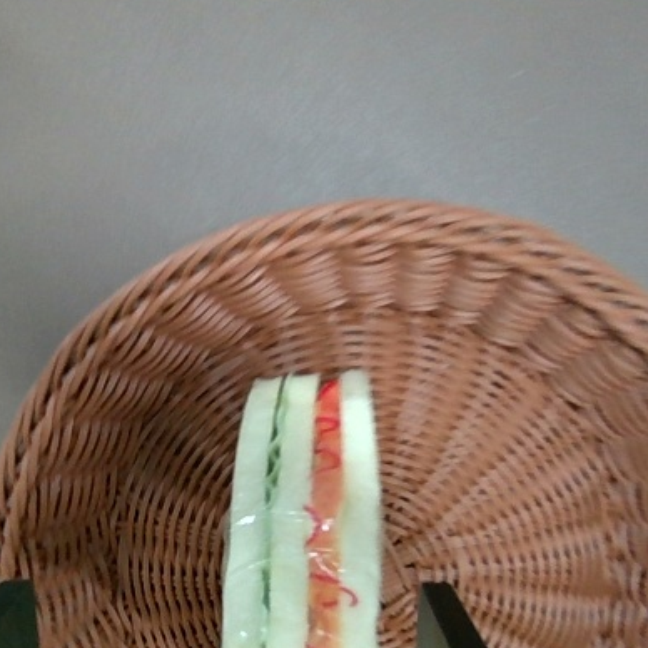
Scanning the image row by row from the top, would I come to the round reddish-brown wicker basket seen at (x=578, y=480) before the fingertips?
Yes.
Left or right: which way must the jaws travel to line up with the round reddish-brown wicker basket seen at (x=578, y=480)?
Right, judging by the image.
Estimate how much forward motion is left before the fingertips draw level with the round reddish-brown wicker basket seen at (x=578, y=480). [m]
About 0.103 meters.
